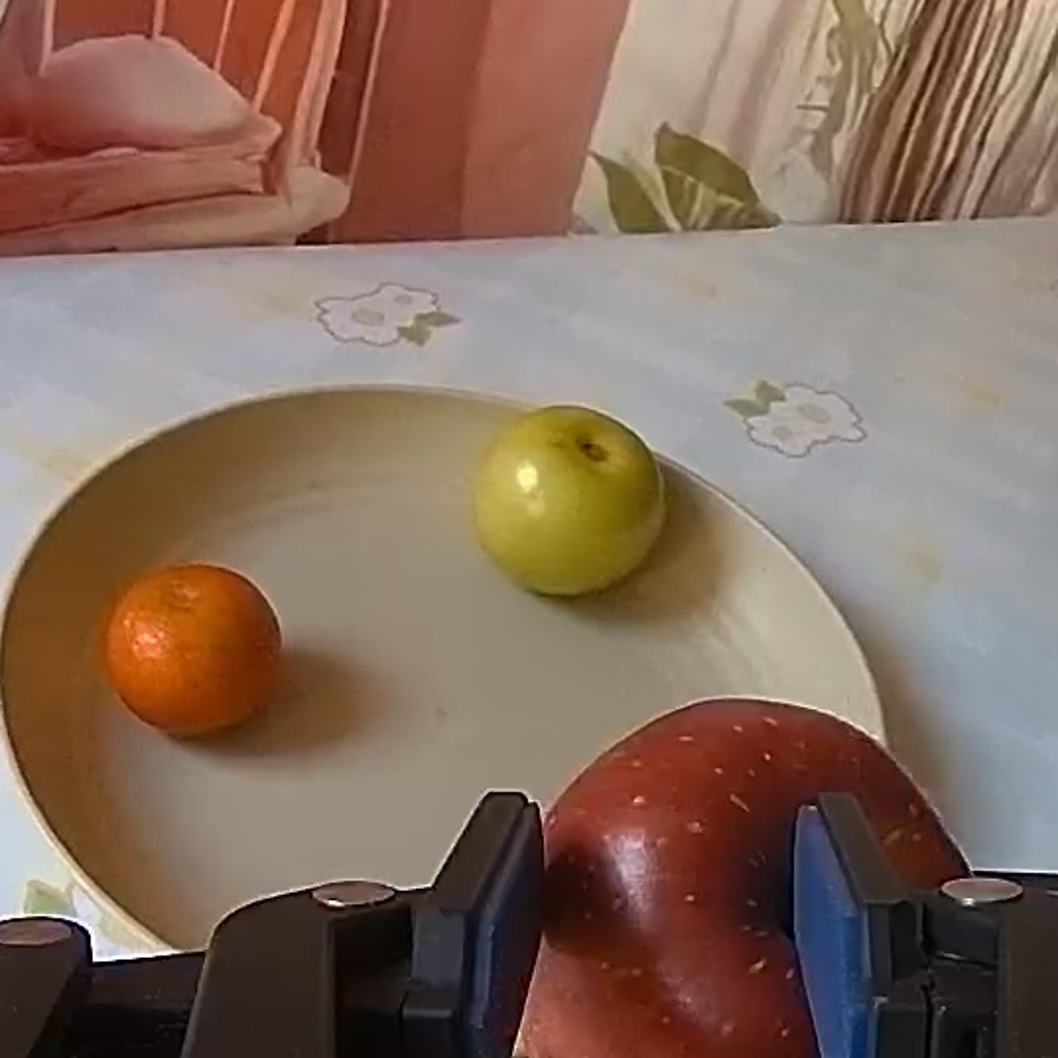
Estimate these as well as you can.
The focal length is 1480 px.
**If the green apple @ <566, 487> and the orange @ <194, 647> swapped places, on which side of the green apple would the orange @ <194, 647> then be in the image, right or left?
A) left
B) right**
B

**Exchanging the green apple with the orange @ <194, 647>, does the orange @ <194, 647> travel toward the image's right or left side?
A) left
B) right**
B

